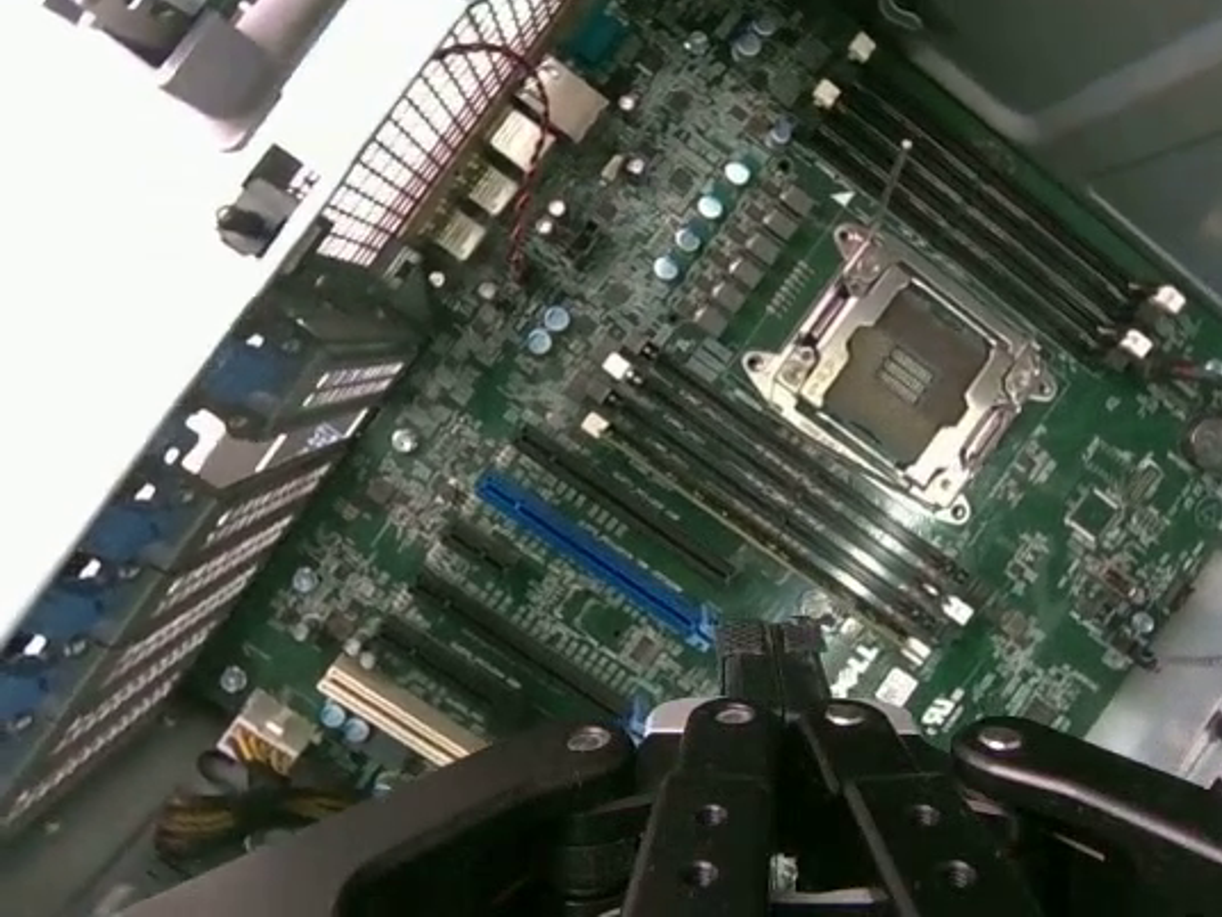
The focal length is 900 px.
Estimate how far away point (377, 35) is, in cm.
16.1
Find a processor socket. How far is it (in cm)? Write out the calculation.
Location: (903, 375)
Edges: (812, 310), (999, 437)
Apparent span = √((999 − 812)² + (437 − 310)²) = 226 px
True span ≈ 8.5 cm
Depth = focal length × true span ÷ apparent span = 900 × 8.5 ÷ 226 = 33.8 cm
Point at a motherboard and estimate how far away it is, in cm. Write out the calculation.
Location: (783, 347)
Edges: (432, 292), (1099, 710)
Apparent span = √((1099 − 432)² + (710 − 292)²) = 787 px
True span ≈ 29.8 cm
Depth = focal length × true span ÷ apparent span = 900 × 29.8 ÷ 787 = 34.1 cm
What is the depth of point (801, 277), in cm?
32.6
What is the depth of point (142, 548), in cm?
19.9
